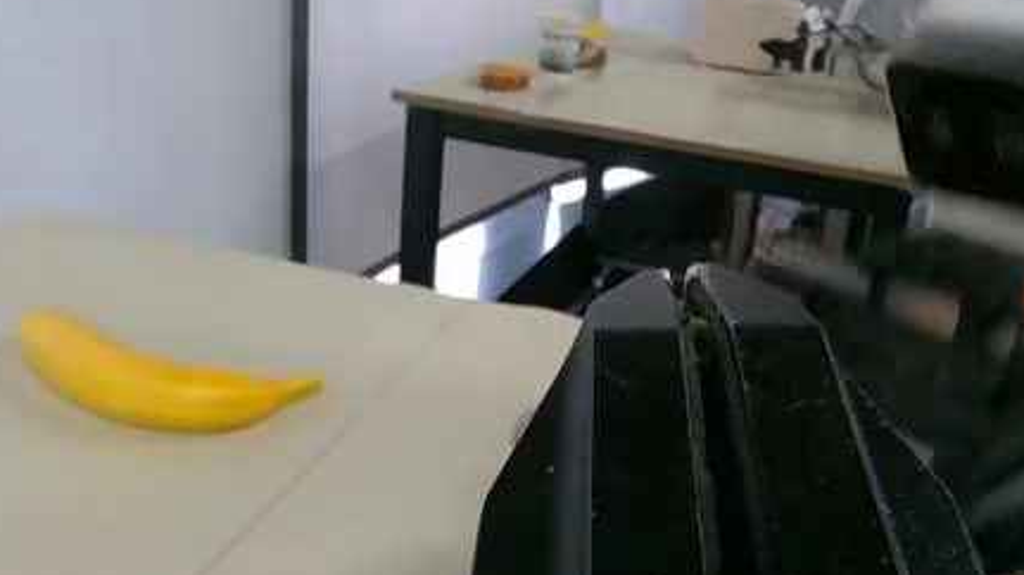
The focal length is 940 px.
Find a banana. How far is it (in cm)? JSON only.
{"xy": [129, 388], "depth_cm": 48.8}
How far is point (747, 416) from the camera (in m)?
0.067
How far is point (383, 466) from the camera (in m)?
0.483
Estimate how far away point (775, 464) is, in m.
0.064
